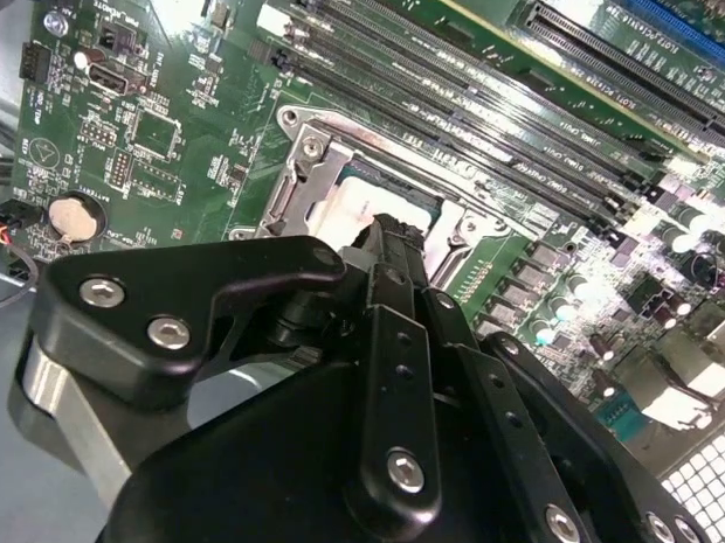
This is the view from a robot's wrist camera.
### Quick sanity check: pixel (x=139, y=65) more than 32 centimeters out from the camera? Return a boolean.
False

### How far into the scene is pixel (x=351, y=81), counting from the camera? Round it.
Roughly 17 centimeters.

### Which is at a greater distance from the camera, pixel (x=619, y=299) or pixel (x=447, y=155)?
Pixel (x=619, y=299).

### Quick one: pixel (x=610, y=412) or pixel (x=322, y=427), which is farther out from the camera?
Pixel (x=610, y=412).

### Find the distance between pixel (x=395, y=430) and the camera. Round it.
Roughly 7 centimeters.

